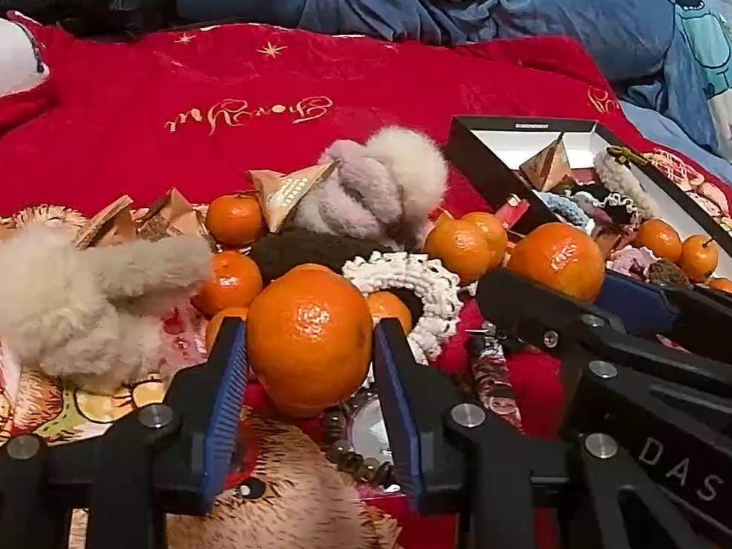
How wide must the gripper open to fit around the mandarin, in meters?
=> Just about 0.035 metres.
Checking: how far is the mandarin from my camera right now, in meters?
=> Its depth is about 0.109 metres.
